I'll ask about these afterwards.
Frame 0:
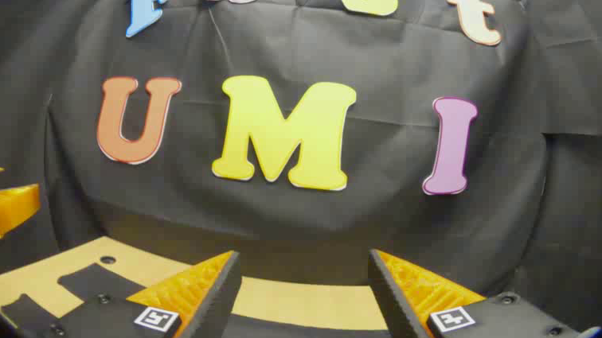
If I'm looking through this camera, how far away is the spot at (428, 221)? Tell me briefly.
Roughly 66.5 centimetres.

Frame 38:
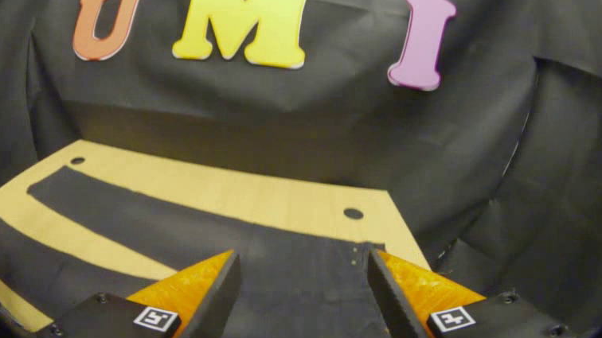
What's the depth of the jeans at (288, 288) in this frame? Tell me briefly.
Looks like 39.0 centimetres.

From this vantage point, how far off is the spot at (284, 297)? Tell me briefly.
Maybe 37.0 centimetres.

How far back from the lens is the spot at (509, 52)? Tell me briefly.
I'd say 50.5 centimetres.

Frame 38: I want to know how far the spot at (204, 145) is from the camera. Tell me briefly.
Roughly 69.9 centimetres from the viewpoint.

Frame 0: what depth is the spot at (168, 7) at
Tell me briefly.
I'd estimate 62.0 centimetres.

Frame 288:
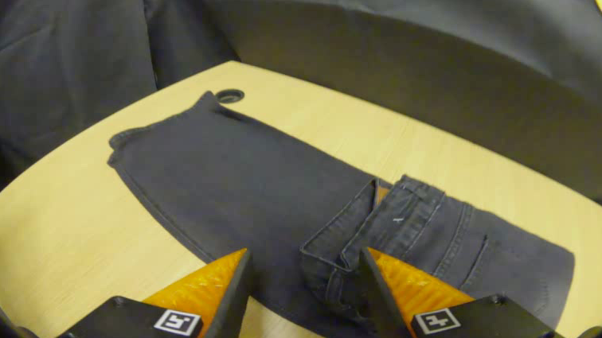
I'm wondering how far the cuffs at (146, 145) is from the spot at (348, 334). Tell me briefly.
That's roughly 32.0 centimetres.

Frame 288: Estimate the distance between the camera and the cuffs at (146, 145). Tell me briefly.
28.5 centimetres from the camera.

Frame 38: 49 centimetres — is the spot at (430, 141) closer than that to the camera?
no

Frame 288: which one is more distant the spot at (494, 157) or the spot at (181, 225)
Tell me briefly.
The spot at (494, 157) is deeper.

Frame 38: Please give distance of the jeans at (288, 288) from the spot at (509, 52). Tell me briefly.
92.1 centimetres or so.

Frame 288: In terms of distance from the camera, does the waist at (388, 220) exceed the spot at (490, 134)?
no

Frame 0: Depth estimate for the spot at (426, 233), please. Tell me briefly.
Close to 67.2 centimetres.

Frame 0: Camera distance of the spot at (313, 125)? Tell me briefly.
The depth is 63.6 centimetres.

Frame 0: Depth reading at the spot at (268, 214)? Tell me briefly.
The depth is 65.0 centimetres.

